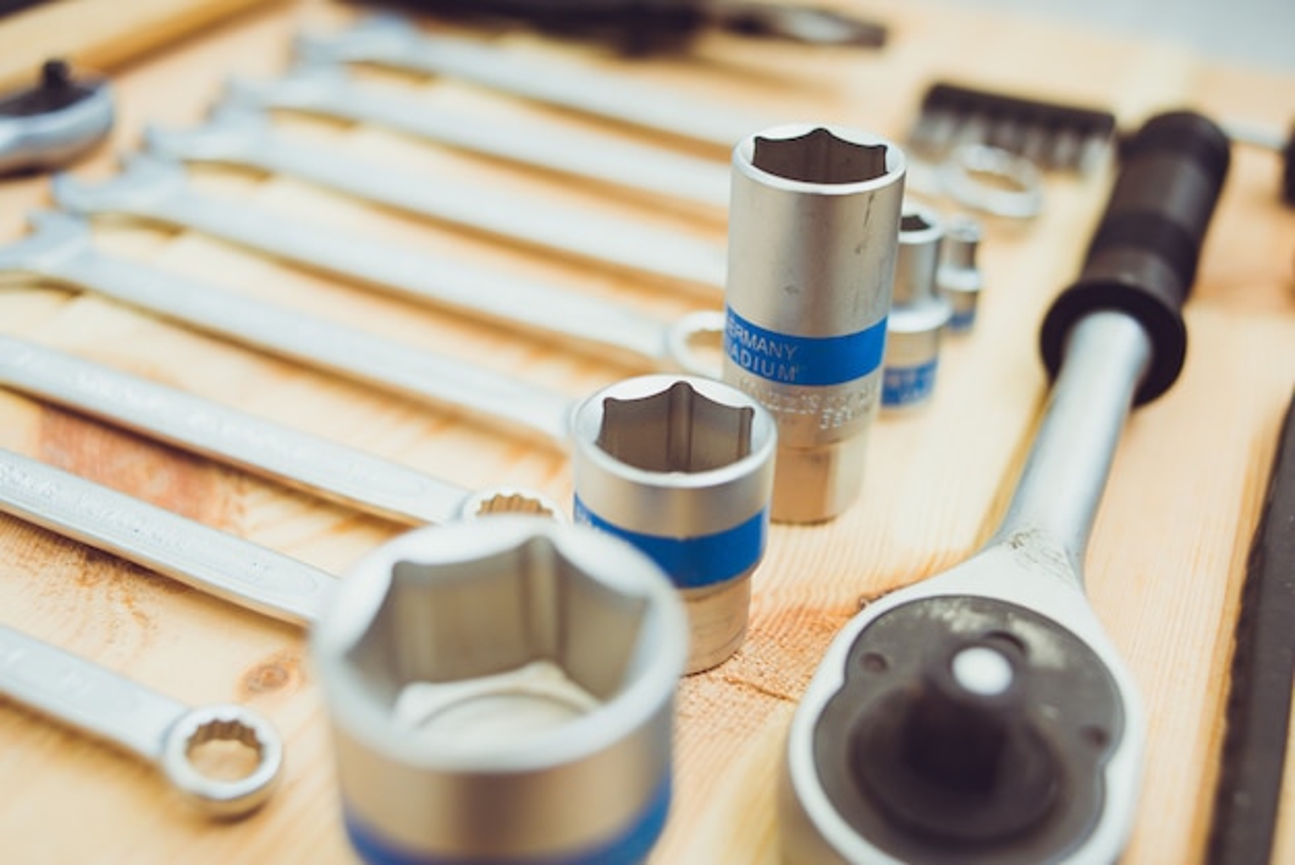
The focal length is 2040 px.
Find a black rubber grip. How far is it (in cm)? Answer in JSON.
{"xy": [1149, 243], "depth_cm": 46.0}
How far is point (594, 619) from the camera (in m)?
0.323
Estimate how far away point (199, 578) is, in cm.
39.0
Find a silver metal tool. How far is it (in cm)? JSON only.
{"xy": [396, 270], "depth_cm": 48.6}
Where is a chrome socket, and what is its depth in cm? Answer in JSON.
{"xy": [811, 299], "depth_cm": 38.4}
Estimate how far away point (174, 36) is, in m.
0.597
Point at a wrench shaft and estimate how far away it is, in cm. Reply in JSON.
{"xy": [319, 344], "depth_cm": 45.6}
